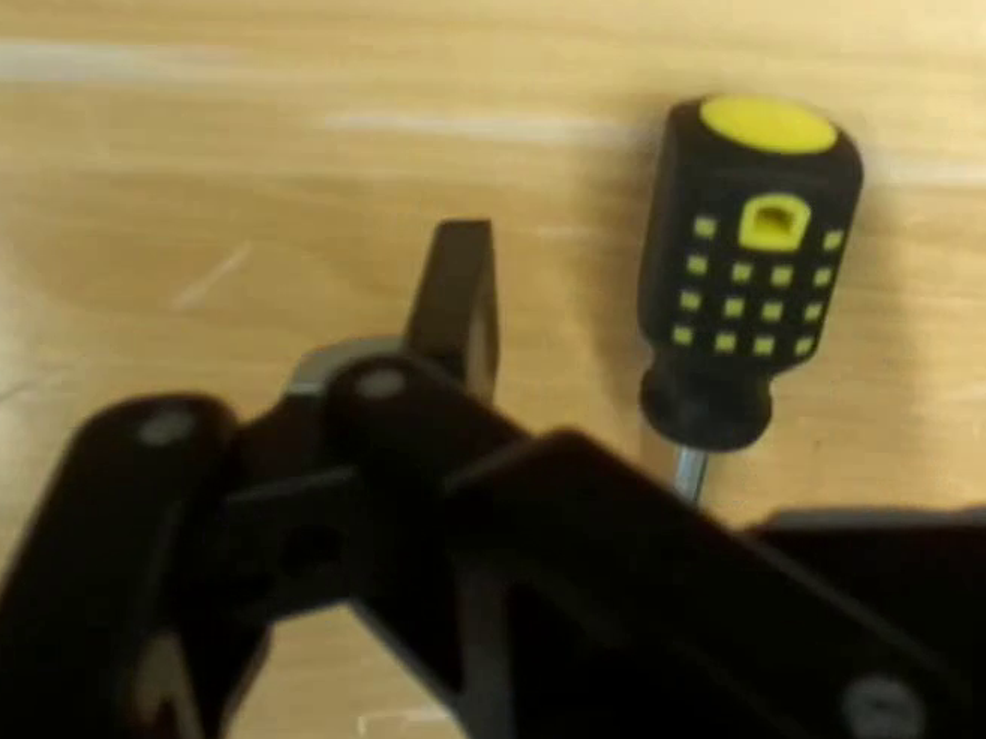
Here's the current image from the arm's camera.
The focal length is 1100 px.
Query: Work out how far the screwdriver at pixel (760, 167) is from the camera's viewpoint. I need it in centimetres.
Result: Roughly 17.6 cm.
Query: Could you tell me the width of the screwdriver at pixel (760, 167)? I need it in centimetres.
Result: Roughly 3.2 cm.
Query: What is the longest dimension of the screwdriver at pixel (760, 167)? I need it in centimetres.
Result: Roughly 6.6 cm.
